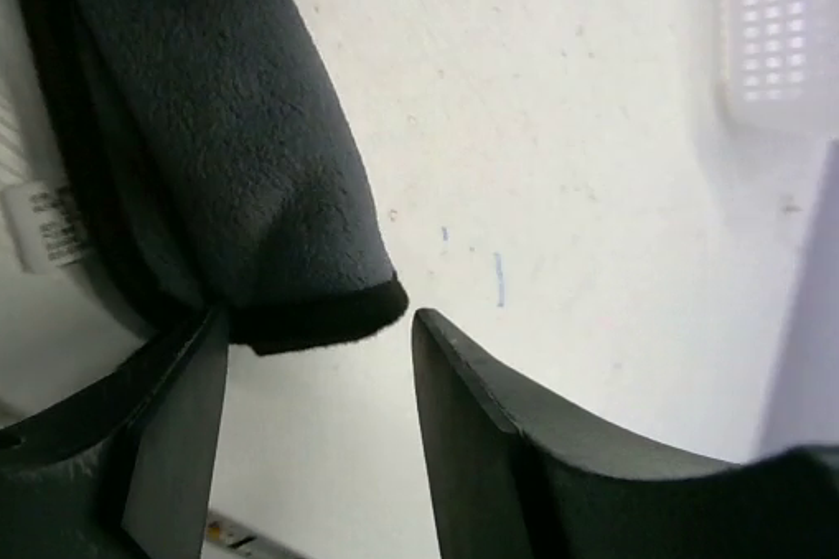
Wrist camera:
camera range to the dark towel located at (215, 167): 0.14 meters.
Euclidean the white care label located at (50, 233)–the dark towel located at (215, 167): 0.05 meters.
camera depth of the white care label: 0.15 meters.
